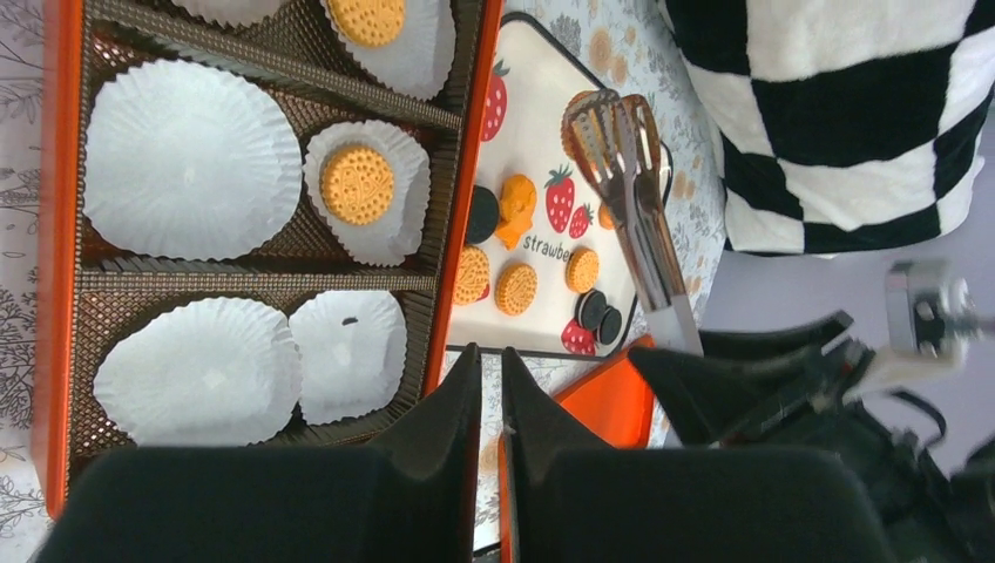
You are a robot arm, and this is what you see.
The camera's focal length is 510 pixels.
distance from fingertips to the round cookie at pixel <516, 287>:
305mm
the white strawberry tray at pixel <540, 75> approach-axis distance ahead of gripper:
329mm
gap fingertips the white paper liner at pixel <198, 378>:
210mm
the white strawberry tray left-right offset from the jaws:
36mm right
